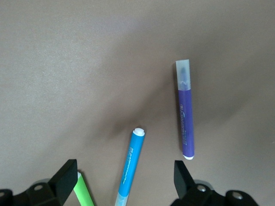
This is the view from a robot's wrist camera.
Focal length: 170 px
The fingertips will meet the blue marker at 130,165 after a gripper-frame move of 0 mm right, 28 mm down and 53 mm forward.
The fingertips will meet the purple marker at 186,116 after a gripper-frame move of 71 mm right, 39 mm up and 47 mm forward.
